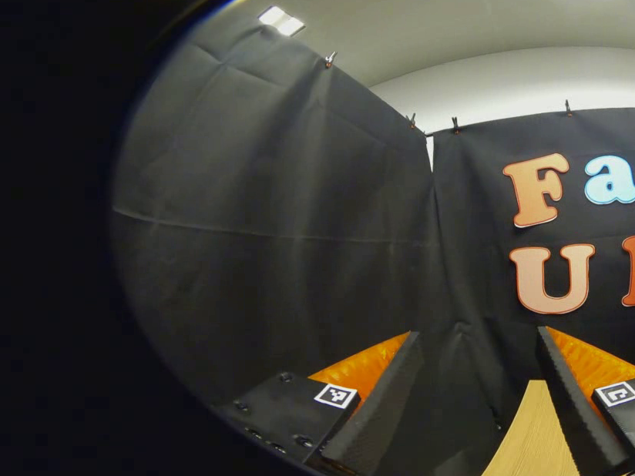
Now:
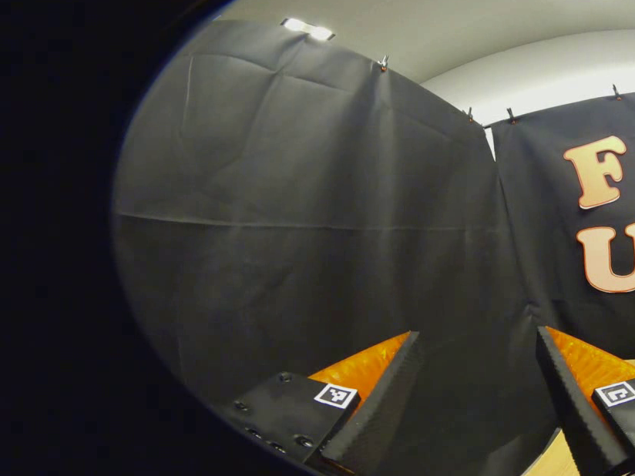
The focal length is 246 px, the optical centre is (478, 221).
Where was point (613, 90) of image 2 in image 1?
[565, 106]
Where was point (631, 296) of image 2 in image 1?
[565, 318]
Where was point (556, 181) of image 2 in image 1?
[493, 196]
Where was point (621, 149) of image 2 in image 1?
[564, 167]
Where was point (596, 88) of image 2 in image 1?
[548, 103]
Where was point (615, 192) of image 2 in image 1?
[553, 211]
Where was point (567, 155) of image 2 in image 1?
[506, 170]
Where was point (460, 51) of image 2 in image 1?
[421, 57]
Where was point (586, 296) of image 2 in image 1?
[519, 316]
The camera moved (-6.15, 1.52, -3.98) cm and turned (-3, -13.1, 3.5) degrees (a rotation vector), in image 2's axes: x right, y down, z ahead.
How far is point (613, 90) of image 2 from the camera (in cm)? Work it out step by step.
Match in image 1: (565, 106)
Lens distortion: too large to triangulate
Estimated depth ≈ 91.4 cm
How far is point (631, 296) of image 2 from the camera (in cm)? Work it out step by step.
Match in image 1: (565, 318)
Lens distortion: too large to triangulate
Estimated depth ≈ 85.5 cm
